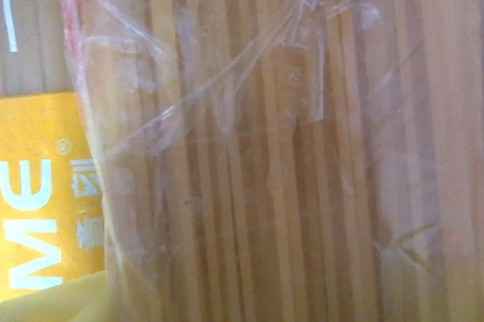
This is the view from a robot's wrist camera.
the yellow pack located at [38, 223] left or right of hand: Left
